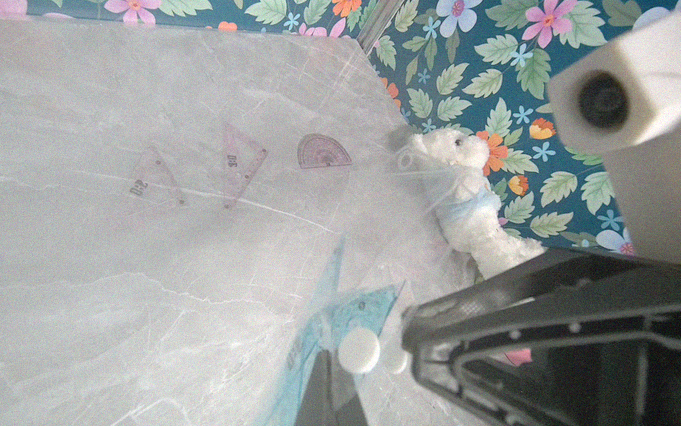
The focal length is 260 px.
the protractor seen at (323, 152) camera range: 420 mm.
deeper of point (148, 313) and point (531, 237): Point (531, 237).
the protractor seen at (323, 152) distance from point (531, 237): 466 mm.
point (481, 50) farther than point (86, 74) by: 220 mm.
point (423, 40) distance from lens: 568 mm.
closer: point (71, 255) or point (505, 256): Point (71, 255).
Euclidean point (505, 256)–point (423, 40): 447 mm.
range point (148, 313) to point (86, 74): 256 mm.
